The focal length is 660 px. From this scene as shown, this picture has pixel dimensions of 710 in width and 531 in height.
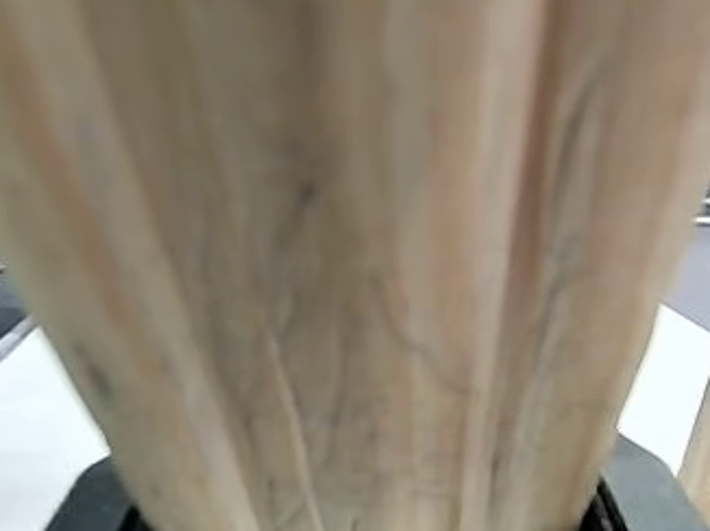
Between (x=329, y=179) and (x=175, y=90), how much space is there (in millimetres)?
11

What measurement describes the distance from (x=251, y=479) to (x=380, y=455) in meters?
0.012

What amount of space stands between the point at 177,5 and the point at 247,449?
0.109 ft

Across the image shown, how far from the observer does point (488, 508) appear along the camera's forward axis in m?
0.058

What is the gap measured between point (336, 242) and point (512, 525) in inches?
1.31

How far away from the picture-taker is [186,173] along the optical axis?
0.155 ft

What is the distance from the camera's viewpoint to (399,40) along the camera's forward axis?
0.043m

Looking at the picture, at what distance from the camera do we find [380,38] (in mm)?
43

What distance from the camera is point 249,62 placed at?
4.4cm

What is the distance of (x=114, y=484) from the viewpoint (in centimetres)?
6.8

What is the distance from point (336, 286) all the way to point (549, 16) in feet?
0.073

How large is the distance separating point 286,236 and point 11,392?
52.6 centimetres

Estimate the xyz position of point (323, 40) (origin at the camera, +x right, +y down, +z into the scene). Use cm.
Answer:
(-0.2, -1.3, 4.3)

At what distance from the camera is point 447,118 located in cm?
4.5

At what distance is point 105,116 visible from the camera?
1.80 inches

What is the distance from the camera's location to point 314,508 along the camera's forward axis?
57 millimetres

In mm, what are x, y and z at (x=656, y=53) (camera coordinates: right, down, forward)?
(19, -13, 45)

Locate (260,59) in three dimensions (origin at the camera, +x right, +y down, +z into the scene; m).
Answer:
(-0.006, -0.012, 0.044)
